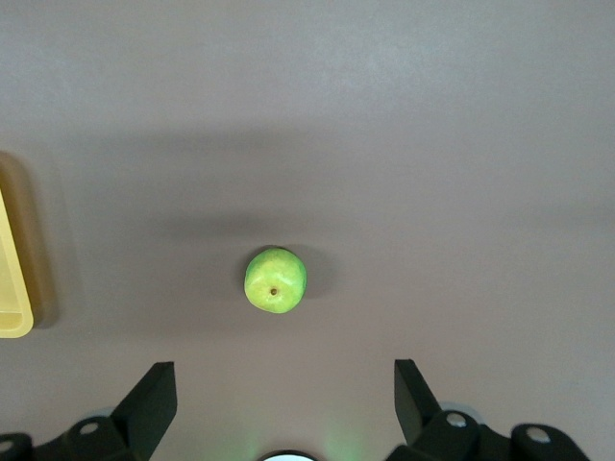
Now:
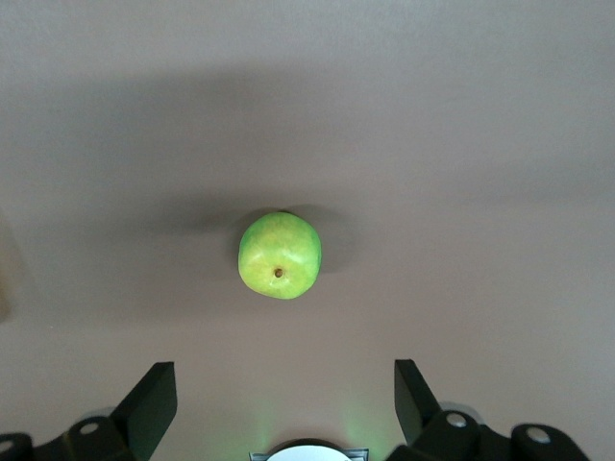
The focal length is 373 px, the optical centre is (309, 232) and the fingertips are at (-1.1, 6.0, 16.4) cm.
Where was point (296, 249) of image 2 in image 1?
[288, 274]
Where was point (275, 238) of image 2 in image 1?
[272, 265]
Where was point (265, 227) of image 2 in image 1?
[266, 257]
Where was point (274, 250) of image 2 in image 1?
[271, 273]
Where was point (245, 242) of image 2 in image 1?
[251, 268]
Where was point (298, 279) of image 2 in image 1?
[287, 297]
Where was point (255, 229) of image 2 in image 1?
[258, 259]
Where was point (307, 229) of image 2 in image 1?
[296, 260]
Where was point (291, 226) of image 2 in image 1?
[285, 257]
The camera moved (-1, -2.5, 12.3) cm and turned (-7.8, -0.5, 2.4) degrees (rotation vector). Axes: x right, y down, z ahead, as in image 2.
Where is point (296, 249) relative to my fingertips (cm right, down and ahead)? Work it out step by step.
Match in image 1: (288, 274)
Lens distortion: small
With the camera's turn undone = (288, 274) rotated by (7.8, 0.5, -2.4) degrees = (292, 224)
Shift in y = 224 - 249 = -25 px
Pixels from centre = 224 - 232 = -8 px
Depth = (focal length * move down - pixels from centre * move ahead) / shift = (373 * (-2.5) - (-8) * 12.3) / (-25) = (-932.5 - (-98.4)) / (-25) = -834.1 / (-25) = 33.4 cm
Right of the camera = (x - centre x) * depth / focal length = (296 - 309) * 33.4 / 373 = -1.2 cm
Down from the camera = (y - centre y) * depth / focal length = (249 - 232) * 33.4 / 373 = 1.5 cm
Offset = (right, down, depth) - fingertips = (-1.2, 1.5, 33.4) - (-1.1, 6.0, 16.4) = (-0.1, -4.5, 17.0) cm
Would the fingertips close on that exact spot? no
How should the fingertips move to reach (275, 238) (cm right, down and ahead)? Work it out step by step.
Match in image 1: (272, 265)
Lens distortion: small
With the camera's turn undone = (272, 265) rotated by (7.8, 0.5, -2.4) degrees = (276, 216)
Shift in y = 216 - 238 = -22 px
Pixels from centre = 216 - 232 = -16 px
Depth = (focal length * move down - pixels from centre * move ahead) / shift = (373 * (-2.5) - (-16) * 12.3) / (-22) = (-932.5 - (-196.8)) / (-22) = -735.7 / (-22) = 33.4 cm
Right of the camera = (x - centre x) * depth / focal length = (275 - 309) * 33.4 / 373 = -3.0 cm
Down from the camera = (y - centre y) * depth / focal length = (238 - 232) * 33.4 / 373 = 0.5 cm
Offset = (right, down, depth) - fingertips = (-3.0, 0.5, 33.4) - (-1.1, 6.0, 16.4) = (-1.9, -5.5, 17.0) cm
Would the fingertips close on that exact spot? no
